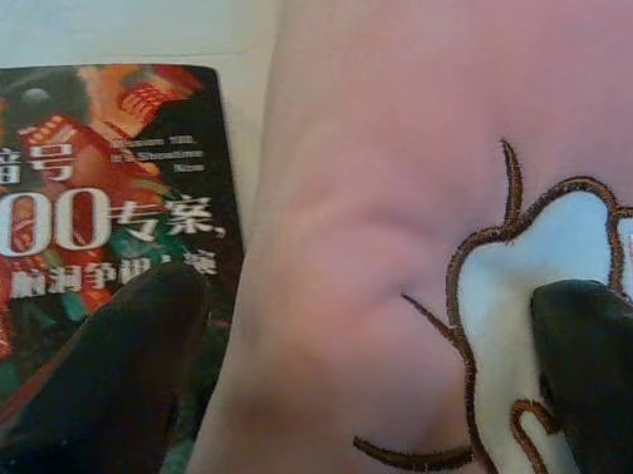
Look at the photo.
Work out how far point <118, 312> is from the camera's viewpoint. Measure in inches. 3.0 in.
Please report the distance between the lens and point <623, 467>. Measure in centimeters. 6.9 cm.
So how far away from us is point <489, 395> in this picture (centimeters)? 9.4 cm.
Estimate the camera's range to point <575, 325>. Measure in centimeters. 8.1 cm.
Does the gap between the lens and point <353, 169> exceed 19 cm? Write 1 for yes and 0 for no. 0
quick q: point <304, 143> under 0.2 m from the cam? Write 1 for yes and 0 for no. 1
